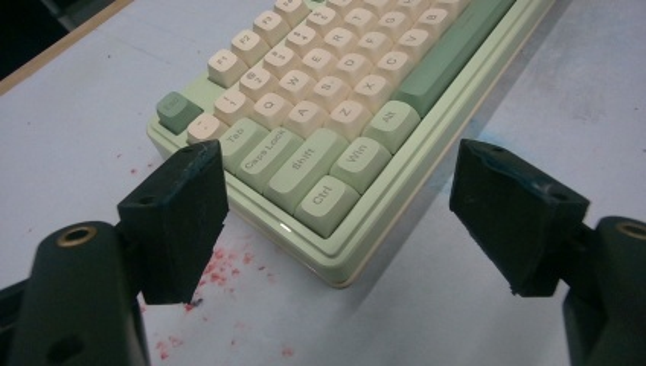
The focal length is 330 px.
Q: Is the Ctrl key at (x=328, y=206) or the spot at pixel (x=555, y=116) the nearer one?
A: the Ctrl key at (x=328, y=206)
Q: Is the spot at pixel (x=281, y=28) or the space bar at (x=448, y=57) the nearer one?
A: the space bar at (x=448, y=57)
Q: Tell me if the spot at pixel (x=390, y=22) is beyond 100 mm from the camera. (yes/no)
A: yes
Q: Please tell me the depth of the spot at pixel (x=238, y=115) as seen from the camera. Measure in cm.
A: approx. 16.7 cm
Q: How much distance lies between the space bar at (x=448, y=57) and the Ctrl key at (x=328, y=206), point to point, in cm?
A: approx. 9.4 cm
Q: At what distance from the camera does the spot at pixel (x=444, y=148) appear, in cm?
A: approx. 15.4 cm
